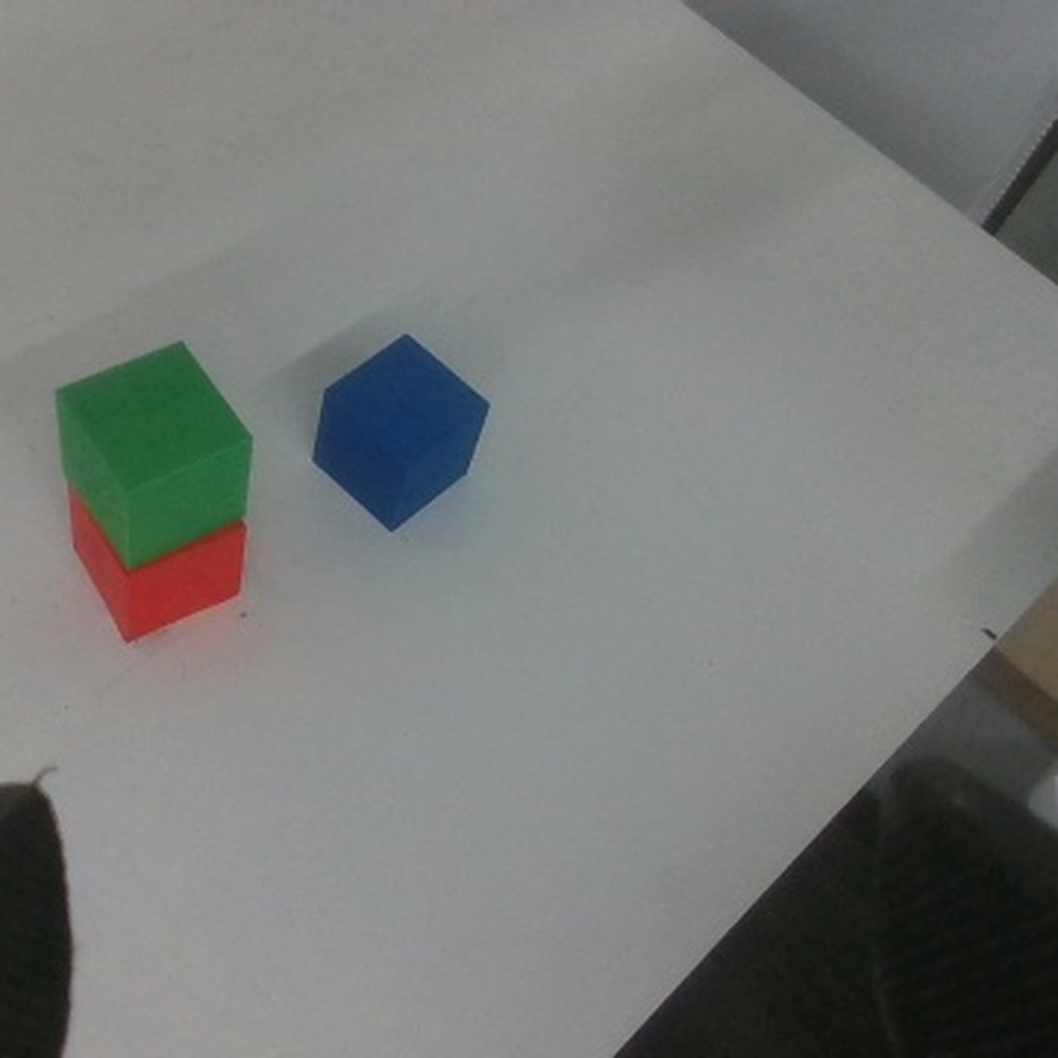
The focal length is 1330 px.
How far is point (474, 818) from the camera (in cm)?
50.4
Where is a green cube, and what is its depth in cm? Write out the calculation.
Location: (154, 439)
Edge pixels: (118, 368), (196, 540)
Apparent span = sqrt((196 - 118)^2 + (540 - 368)^2) = 189 px
Physical span: about 6.7 cm
Depth = focal length * physical span / apparent span = 1330 * 6.7 / 189 = 47.1 cm
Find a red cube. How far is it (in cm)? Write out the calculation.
Location: (154, 592)
Edge pixels: (83, 563), (240, 590)
Apparent span = sqrt((240 - 83)^2 + (590 - 563)^2) = 159 px
Physical span: about 6.1 cm
Depth = focal length * physical span / apparent span = 1330 * 6.1 / 159 = 51.0 cm
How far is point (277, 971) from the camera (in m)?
0.464
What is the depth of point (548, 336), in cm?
63.8
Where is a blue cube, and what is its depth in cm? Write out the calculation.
Location: (404, 412)
Edge pixels: (343, 488), (450, 371)
Apparent span = sqrt((450 - 343)^2 + (488 - 371)^2) = 159 px
Physical span: about 6.8 cm
Depth = focal length * physical span / apparent span = 1330 * 6.8 / 159 = 56.9 cm
